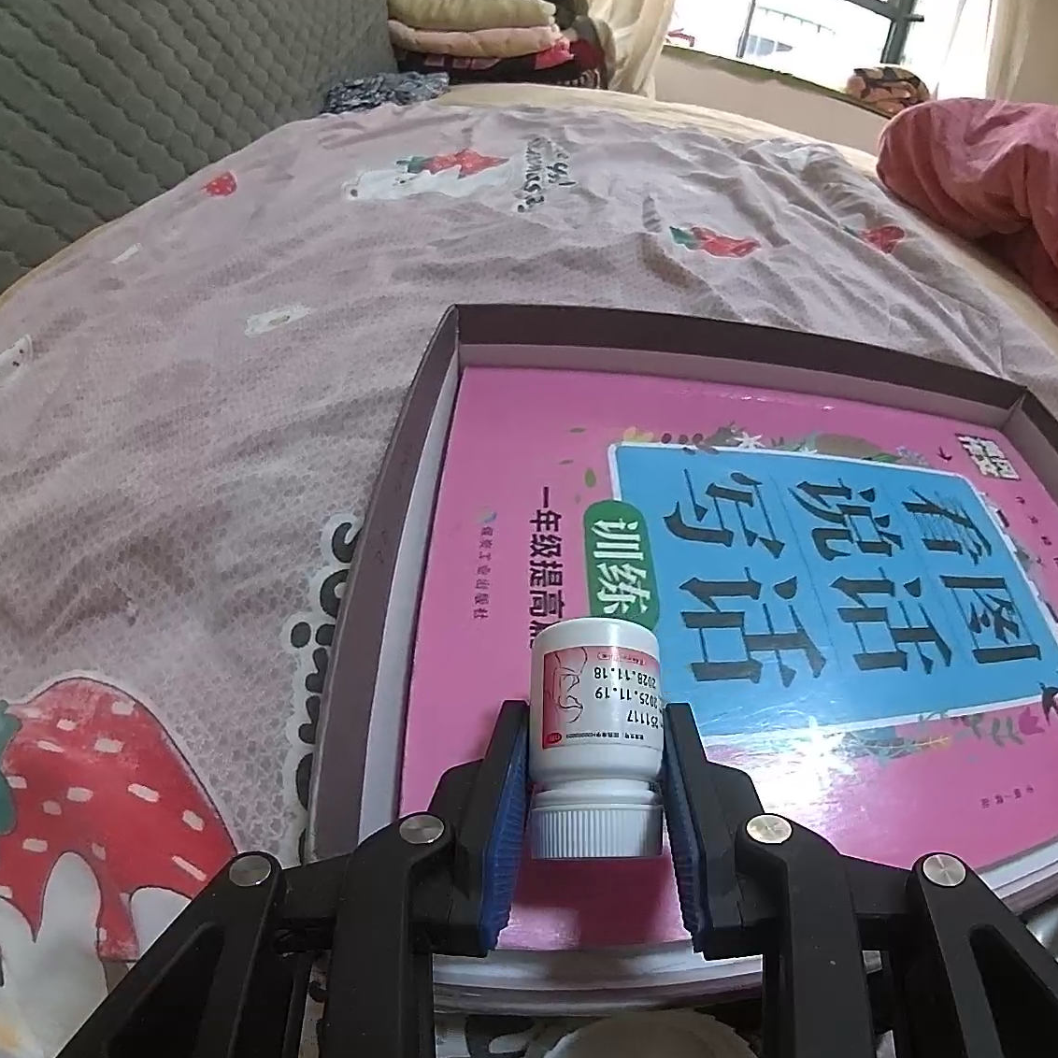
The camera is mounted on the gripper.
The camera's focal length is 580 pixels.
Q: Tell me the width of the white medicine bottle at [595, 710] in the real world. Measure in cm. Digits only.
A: 2.5
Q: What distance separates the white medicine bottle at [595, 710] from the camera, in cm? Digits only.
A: 10.3
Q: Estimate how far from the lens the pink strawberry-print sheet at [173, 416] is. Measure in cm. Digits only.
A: 18.1
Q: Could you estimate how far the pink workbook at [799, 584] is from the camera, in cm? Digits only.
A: 17.3
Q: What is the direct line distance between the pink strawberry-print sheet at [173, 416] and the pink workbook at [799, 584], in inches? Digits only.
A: 9.7
